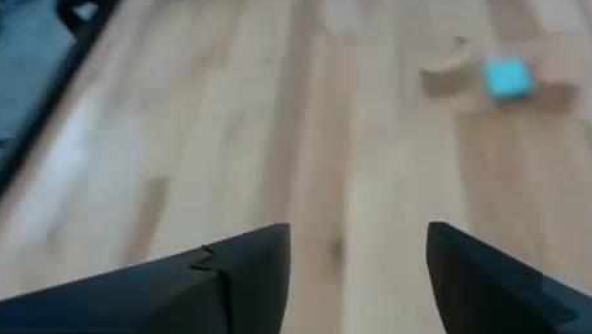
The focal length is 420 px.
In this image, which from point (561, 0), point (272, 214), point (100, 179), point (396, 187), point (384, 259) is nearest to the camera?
point (384, 259)

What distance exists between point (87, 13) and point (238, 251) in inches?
29.77

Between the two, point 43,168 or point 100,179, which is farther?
point 43,168

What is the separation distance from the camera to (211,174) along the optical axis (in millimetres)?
406

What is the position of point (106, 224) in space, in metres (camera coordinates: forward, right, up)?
(0.416, -0.183, -0.056)

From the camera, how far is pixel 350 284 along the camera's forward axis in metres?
0.30

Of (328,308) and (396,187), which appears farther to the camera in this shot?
(396,187)

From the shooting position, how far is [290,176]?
0.37 m

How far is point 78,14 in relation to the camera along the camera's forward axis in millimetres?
704

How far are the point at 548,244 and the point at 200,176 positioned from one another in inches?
11.73

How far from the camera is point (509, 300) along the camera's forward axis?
6.5 cm

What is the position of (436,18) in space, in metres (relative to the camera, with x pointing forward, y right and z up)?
(0.431, 0.147, 0.155)

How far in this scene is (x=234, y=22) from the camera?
0.56m

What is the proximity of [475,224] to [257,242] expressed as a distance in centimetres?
24.7

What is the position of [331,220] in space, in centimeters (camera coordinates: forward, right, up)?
(33.7, 2.9, -4.3)

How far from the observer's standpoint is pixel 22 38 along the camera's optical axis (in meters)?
2.91

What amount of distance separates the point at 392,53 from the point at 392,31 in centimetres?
3.6

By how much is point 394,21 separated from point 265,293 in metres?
0.43

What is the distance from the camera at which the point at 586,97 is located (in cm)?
32.0

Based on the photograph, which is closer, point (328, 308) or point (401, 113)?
point (328, 308)

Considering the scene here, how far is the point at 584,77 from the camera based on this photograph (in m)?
0.33

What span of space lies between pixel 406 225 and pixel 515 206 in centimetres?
7.9

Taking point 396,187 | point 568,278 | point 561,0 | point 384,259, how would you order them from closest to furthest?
1. point 568,278
2. point 384,259
3. point 396,187
4. point 561,0
